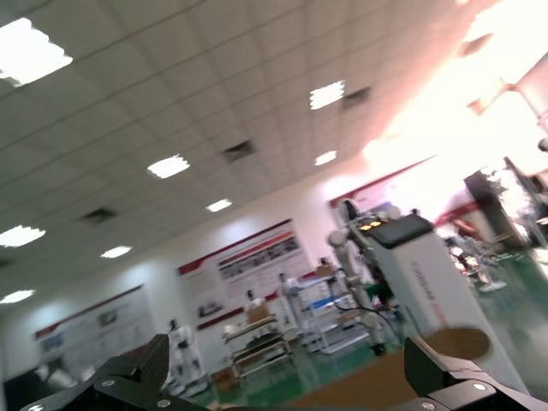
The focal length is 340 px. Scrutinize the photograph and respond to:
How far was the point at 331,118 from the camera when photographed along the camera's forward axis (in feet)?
13.962

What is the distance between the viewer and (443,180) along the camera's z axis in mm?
5309

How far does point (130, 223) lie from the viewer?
4485mm

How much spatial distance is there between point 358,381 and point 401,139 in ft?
19.110

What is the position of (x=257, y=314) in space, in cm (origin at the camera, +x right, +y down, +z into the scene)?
(-23.4, 136.1, 423.7)

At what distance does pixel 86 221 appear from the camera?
13.121 feet

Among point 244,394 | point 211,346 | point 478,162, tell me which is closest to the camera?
point 244,394

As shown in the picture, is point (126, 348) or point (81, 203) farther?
point (126, 348)

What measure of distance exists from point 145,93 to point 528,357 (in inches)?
129.34

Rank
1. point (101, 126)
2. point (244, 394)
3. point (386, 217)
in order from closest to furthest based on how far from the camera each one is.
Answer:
1. point (386, 217)
2. point (101, 126)
3. point (244, 394)

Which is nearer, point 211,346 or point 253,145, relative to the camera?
point 253,145

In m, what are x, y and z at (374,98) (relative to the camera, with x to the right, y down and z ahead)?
(1.257, -1.376, 4.256)

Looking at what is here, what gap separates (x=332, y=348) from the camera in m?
3.728

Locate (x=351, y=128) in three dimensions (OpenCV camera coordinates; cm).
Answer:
(105.5, -110.2, 467.8)

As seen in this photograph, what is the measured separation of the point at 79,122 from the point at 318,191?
359.4 centimetres

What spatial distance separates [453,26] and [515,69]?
168.8 centimetres

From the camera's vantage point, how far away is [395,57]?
3.658 meters

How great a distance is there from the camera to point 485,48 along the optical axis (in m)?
4.246

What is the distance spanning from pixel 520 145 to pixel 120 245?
6.035 m

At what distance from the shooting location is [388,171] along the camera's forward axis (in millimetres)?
5463

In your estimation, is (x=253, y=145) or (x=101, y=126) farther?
(x=253, y=145)

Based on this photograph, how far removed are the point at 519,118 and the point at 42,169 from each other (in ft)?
19.510

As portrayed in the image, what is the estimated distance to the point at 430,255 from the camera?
4.584 feet
